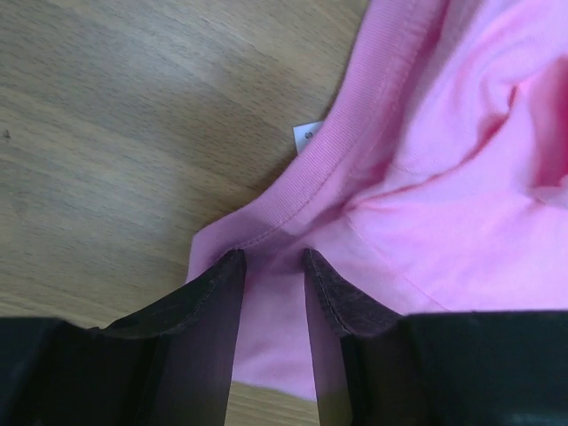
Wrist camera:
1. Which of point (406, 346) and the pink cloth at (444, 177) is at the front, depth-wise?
point (406, 346)
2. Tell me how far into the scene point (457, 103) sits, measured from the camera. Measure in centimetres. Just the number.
12.8
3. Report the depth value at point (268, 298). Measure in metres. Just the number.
0.157
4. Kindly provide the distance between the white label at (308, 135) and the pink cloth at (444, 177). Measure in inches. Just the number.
2.2
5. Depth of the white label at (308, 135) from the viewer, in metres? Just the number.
0.140
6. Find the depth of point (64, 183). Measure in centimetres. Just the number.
13.1
